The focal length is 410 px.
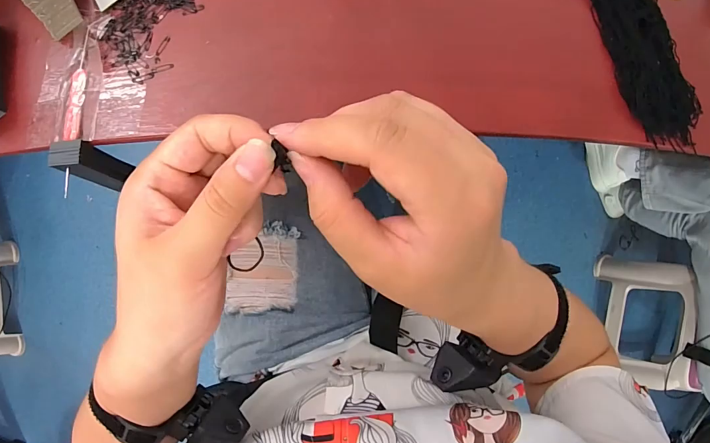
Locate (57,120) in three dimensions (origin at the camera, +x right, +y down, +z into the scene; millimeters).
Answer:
(-244, -85, 264)

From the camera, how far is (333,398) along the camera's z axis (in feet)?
1.00

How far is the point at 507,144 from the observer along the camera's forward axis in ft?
3.84

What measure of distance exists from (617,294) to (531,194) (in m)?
0.42

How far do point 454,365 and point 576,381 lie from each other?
0.340 feet

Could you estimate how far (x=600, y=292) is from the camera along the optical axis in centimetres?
116.9

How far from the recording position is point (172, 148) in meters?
0.16

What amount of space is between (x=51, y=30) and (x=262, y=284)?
13.47 inches

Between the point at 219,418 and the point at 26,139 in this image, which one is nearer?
the point at 219,418

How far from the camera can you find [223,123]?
15.7cm

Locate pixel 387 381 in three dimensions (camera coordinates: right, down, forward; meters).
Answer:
(0.030, 0.130, 0.314)

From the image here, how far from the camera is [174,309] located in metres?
0.15

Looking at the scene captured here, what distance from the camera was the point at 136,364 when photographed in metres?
0.16

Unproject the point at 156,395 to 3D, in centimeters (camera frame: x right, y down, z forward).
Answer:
(-10.5, 9.8, 19.1)

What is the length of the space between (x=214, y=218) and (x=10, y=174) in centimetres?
137.9

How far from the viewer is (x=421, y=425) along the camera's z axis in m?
0.23

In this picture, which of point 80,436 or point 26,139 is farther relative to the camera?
point 26,139

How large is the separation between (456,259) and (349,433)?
153mm

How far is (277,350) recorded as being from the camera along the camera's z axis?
0.42m

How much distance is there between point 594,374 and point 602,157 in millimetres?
915
